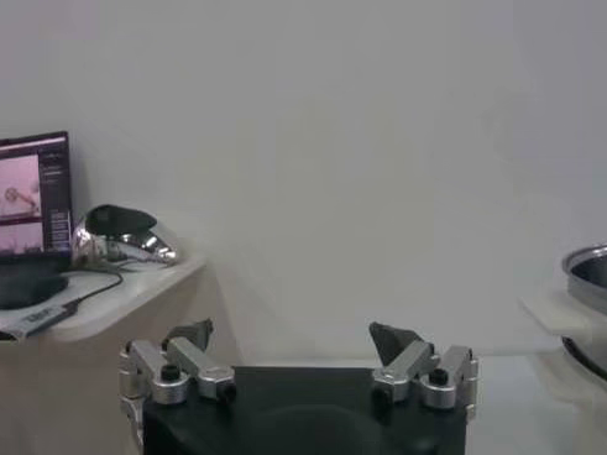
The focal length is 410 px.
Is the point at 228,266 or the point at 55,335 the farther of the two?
the point at 228,266

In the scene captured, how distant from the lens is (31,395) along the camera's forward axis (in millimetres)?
861

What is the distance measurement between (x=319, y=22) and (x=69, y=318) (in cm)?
58.3

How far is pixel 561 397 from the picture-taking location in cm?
35.4

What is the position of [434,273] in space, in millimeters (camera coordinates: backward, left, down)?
(-701, -220, 78)

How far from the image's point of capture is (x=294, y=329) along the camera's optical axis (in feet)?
2.455

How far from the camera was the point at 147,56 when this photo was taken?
73.0cm

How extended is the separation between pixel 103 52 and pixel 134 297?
0.507 metres

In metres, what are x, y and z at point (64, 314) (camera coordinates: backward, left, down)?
(-0.436, 0.268, 0.098)

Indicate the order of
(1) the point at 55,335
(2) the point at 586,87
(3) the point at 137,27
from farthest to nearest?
(3) the point at 137,27, (2) the point at 586,87, (1) the point at 55,335

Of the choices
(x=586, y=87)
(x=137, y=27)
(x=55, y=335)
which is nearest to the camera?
(x=55, y=335)

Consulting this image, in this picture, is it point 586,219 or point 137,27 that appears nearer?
point 586,219

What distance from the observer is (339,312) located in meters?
0.732

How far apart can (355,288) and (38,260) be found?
0.604 m

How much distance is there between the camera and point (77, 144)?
2.526ft

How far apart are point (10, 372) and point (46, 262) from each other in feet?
1.100

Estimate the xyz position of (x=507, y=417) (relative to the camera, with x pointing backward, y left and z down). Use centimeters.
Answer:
(-53.2, -26.0, 24.2)

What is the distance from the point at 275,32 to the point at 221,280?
449 mm

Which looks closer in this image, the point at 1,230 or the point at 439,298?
the point at 439,298

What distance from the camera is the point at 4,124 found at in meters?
0.789

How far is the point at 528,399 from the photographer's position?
0.562 meters

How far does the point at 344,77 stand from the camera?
2.250 feet

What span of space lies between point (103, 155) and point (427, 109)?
0.599 meters
